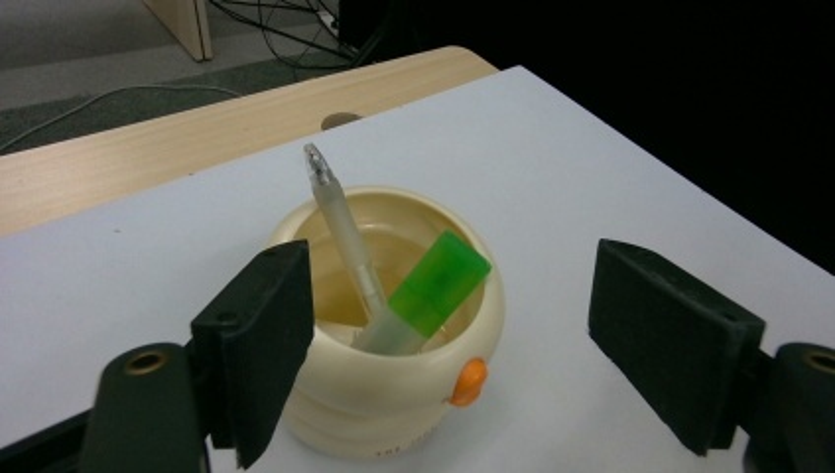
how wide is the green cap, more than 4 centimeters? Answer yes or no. no
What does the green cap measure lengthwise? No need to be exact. about 4 centimeters
